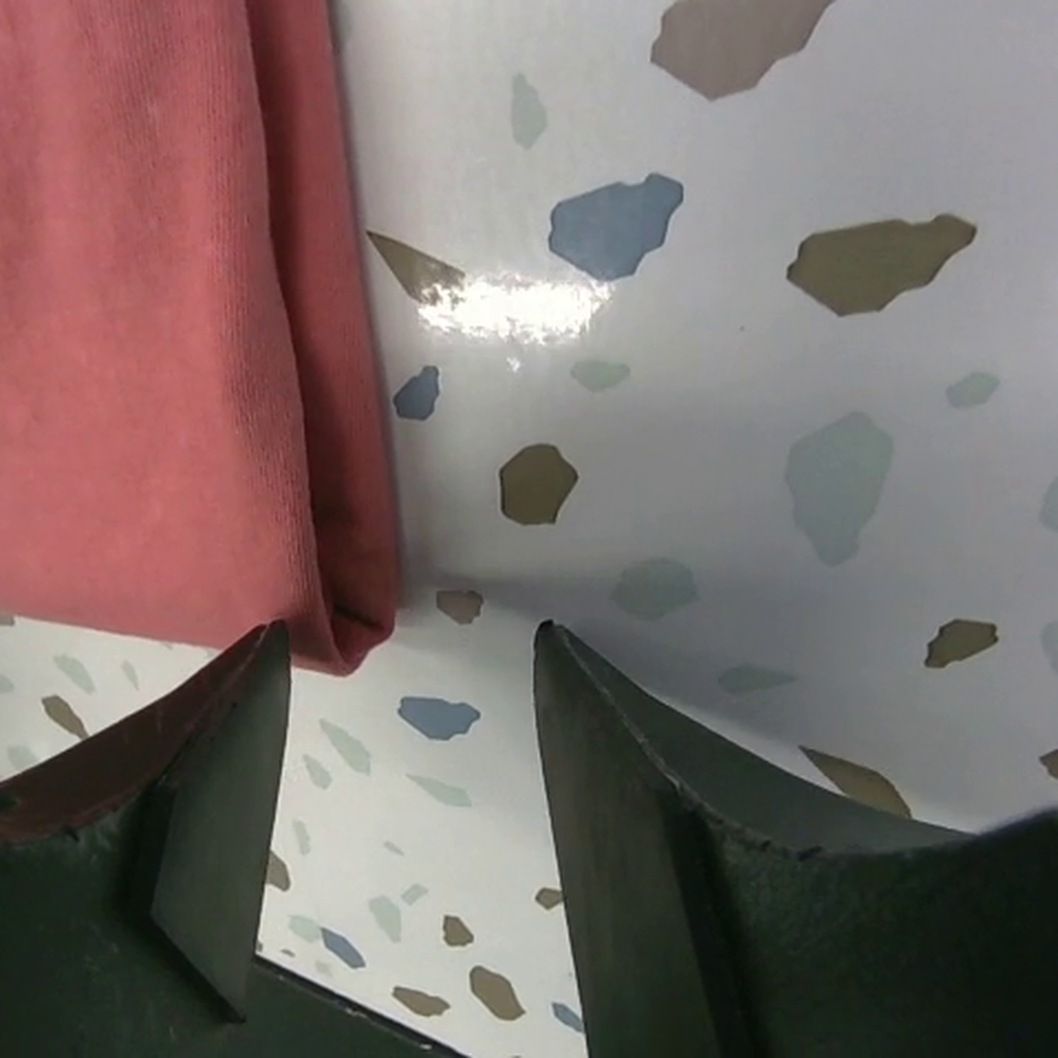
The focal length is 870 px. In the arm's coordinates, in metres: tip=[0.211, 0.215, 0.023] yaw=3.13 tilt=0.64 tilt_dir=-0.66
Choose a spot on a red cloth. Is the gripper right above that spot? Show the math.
Red cloth: at (36, 347)
Spot straight below the gripper: (453, 604)
Gap right in the image ≈ -0.076 m
Gap up in the image ≈ 0.043 m
Image right, in the arm's axes = (cos(yaw), sin(yaw)) = (cos(3.13), sin(3.13)) = (-1.000, 0.012)
Image up, in the arm's axes = (-sin(yaw), cos(yaw)) = (-0.012, -1.000)
Move = gap right * image right + gap up * image up = -0.076 * (-1.000, 0.012) + 0.043 * (-0.012, -1.000) = (0.075, -0.044) m
Target = tip + move = (0.211, 0.215) + (0.075, -0.044) = (0.286, 0.171) m
Distance to move = sqrt(0.075^2 + (-0.044)^2) = 0.087 m
Lined up (within 0.02 m)? 0.087 >= 0.02, so no
